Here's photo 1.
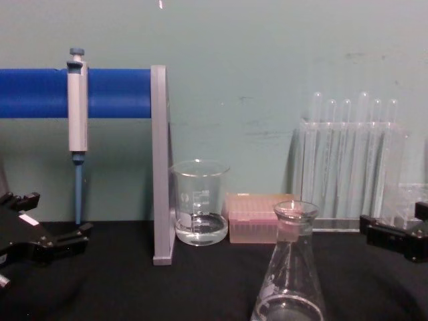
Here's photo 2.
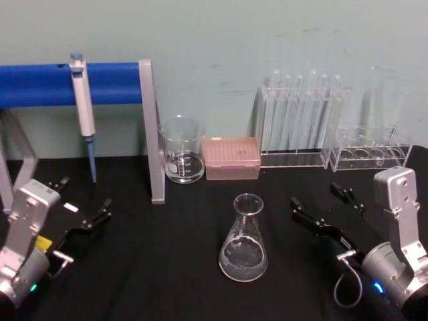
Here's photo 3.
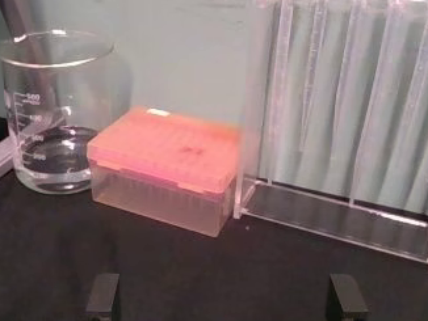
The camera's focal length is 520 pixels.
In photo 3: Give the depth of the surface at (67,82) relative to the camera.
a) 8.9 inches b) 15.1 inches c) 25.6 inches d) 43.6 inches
b)
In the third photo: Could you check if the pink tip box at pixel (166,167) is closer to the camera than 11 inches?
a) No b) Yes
a)
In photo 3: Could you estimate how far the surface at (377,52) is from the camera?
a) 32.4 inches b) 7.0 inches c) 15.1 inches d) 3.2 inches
c)
